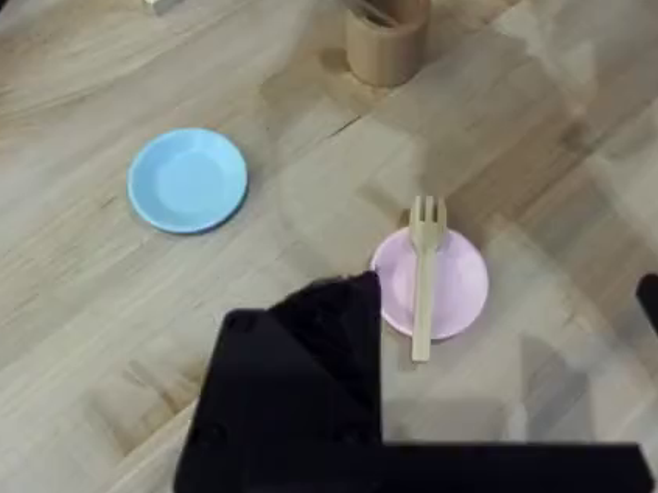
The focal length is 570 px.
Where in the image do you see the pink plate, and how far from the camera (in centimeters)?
(453,285), 37.2 centimeters

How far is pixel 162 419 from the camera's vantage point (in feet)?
1.157

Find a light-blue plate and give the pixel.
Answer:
(189, 181)

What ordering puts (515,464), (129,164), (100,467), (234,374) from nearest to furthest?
1. (515,464)
2. (234,374)
3. (100,467)
4. (129,164)

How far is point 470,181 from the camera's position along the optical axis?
15.96 inches

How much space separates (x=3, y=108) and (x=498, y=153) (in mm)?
360

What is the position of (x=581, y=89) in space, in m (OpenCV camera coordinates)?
(0.200, -0.125, 0.432)

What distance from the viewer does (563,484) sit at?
86 mm

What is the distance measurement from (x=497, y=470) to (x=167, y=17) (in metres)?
0.454

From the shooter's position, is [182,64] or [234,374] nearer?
[234,374]

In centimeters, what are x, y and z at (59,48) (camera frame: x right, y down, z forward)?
(-20.2, -14.9, 44.9)

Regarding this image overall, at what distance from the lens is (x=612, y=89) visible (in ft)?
1.416

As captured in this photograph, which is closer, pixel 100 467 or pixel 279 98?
pixel 100 467

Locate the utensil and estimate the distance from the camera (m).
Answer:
(420, 276), 0.371 m

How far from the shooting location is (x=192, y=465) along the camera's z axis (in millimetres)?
109

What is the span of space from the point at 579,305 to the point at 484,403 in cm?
9.5

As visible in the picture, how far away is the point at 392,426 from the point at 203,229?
0.178 meters

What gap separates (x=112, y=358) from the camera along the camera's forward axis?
366 millimetres

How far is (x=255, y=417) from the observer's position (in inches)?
4.56

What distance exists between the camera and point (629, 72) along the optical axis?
0.438m
